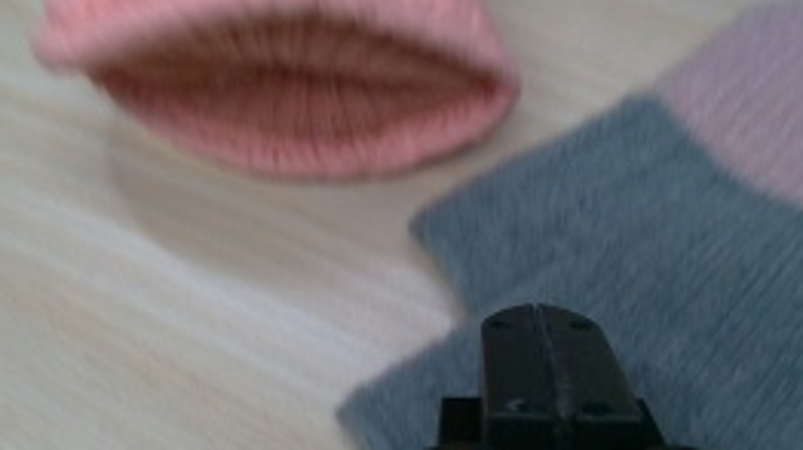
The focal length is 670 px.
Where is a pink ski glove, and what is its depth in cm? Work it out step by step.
Pixel: (280, 59)
Edges: (41, 61), (510, 61)
Size in pixels = 510 - 41 = 469 px
True size: about 9.3 cm
Depth = focal length * true size / size in pixels = 670 * 9.3 / 469 = 13.3 cm
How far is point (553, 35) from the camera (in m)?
0.179
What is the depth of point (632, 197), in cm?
15.3
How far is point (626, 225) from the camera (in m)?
0.146
